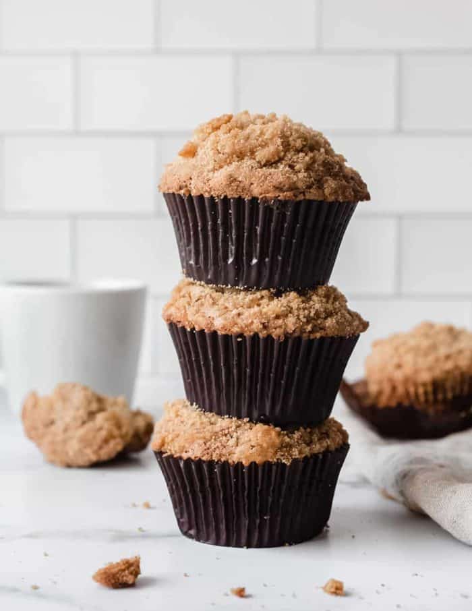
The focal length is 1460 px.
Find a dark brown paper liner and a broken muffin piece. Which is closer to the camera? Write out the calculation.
Dark brown paper liner: at (253, 499), depth ≈ 55.4 cm
Broken muffin piece: at (83, 426), depth ≈ 66.2 cm
Comparison: 55.4 < 66.2
Closer to the camera: dark brown paper liner
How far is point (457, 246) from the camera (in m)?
0.89
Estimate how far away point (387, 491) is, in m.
0.62
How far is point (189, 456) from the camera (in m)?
0.55
